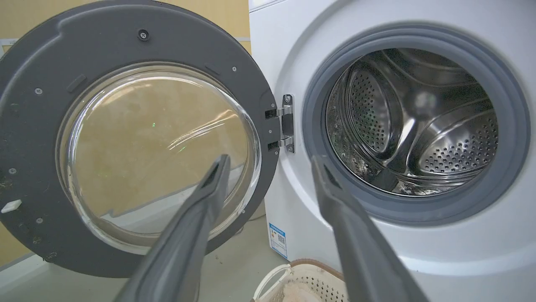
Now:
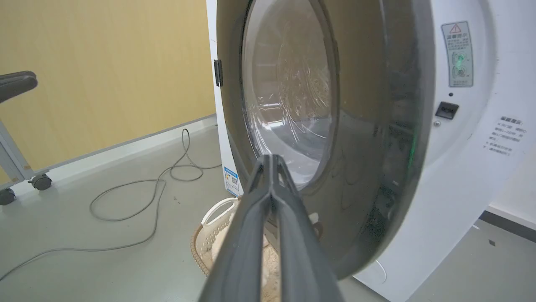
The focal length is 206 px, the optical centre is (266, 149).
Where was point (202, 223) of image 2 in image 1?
[254, 298]
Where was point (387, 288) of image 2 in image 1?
out of view
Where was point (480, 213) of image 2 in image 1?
out of view
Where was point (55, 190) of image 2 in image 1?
hidden
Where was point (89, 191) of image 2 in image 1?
hidden
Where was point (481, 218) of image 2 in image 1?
out of view
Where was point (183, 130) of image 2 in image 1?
hidden
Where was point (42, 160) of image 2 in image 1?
hidden
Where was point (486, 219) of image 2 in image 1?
out of view
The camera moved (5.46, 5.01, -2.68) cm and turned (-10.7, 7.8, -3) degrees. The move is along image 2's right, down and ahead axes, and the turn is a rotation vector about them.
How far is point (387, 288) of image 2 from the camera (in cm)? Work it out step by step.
Same point in image 1: out of view, so can't triangulate
Estimated depth ≈ 46.7 cm
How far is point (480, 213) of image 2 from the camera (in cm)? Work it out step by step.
Same point in image 1: out of view, so can't triangulate
Estimated depth ≈ 29.0 cm
